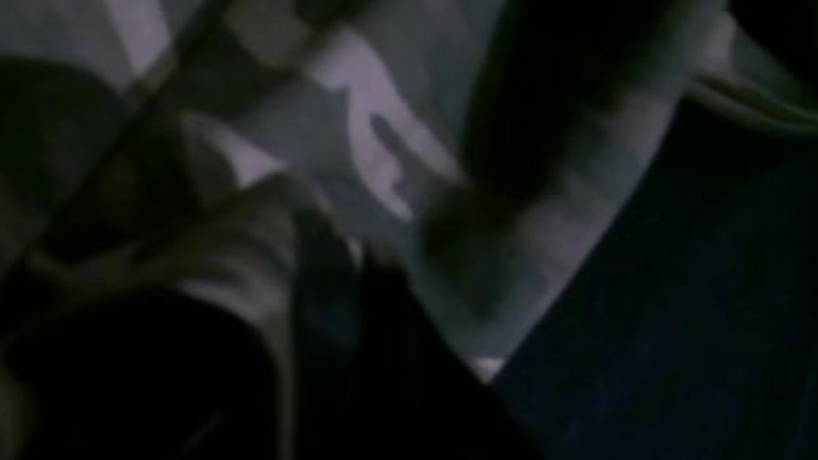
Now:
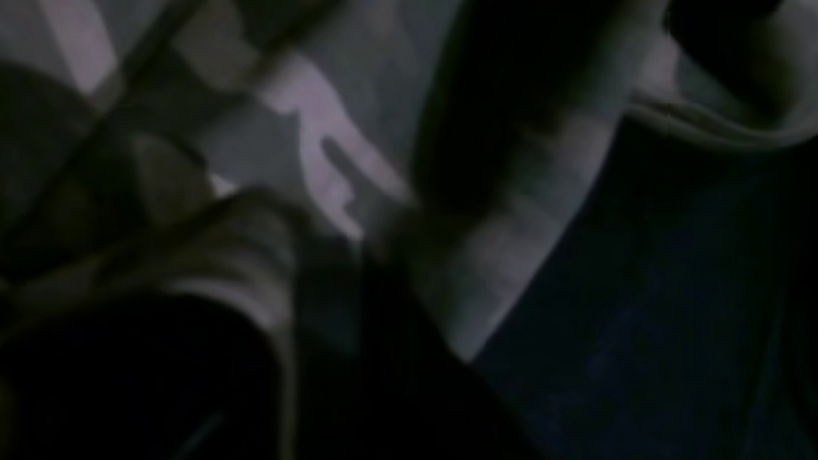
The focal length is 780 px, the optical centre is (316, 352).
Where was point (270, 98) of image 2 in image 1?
[319, 74]
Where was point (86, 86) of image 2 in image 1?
[138, 60]
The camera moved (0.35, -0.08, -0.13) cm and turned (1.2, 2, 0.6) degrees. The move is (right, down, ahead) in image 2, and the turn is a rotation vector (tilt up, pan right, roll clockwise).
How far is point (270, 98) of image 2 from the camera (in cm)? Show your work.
In image 1: (319, 74)
Lens distortion: small
With the camera's turn undone = (319, 74) rotated by (-1.2, -2, -0.6) degrees = (289, 92)
Disparity in x = 289 − 270 = 19 px
Pixels from centre = 289 − 316 = -27 px
Depth = (focal length × move right − pixels from centre × move ahead) ÷ disparity = (780 × 0.35 − (-27) × (-0.13)) ÷ 19 = (273 − 3.51) ÷ 19 = 269.49 ÷ 19 = 14.2 cm
